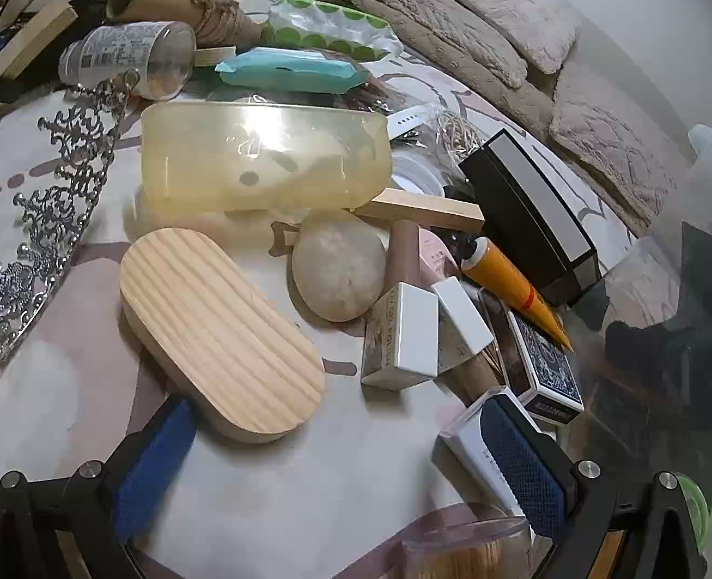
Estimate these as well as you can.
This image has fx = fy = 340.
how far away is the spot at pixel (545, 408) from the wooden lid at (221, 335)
0.157 metres
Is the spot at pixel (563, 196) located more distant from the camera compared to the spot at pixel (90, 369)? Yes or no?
yes
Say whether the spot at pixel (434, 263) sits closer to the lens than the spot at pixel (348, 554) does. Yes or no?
no
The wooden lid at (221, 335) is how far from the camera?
0.105 metres
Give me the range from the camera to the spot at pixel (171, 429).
0.084 metres
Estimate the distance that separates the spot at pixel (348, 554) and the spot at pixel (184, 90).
0.319 metres
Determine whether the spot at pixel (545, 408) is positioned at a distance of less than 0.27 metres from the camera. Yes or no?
yes
